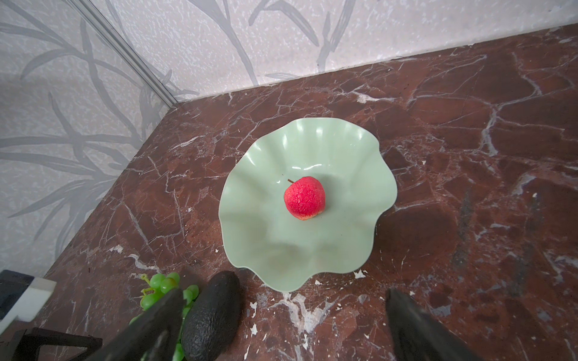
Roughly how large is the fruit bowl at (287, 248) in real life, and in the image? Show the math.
Physical size ≈ 21.1 cm
Edges: (221, 229), (391, 173)
Size in the image = √((391 − 221)² + (229 − 173)²) = 179 px
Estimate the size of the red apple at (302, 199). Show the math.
Physical size ≈ 5.3 cm
Edges: (287, 208), (323, 188)
Size in the image = √((323 − 287)² + (208 − 188)²) = 41 px
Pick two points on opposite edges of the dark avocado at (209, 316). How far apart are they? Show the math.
Physical size ≈ 5.8 cm
Edges: (191, 308), (238, 328)
Size in the image = √((238 − 191)² + (328 − 308)²) = 51 px
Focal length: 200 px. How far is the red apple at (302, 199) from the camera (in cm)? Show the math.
Depth = focal length × physical size / size in the image = 200 × 5.3 / 41 = 25.9 cm
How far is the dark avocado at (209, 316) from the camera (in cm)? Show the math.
Depth = focal length × physical size / size in the image = 200 × 5.8 / 51 = 22.7 cm
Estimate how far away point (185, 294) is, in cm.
27.9
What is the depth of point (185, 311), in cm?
26.7
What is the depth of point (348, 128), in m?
0.27
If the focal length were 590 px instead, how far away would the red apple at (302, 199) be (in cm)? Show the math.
Depth = focal length × physical size / size in the image = 590 × 5.3 / 41 = 76.3 cm
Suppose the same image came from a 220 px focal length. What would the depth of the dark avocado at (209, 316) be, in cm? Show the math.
Depth = focal length × physical size / size in the image = 220 × 5.8 / 51 = 25.0 cm
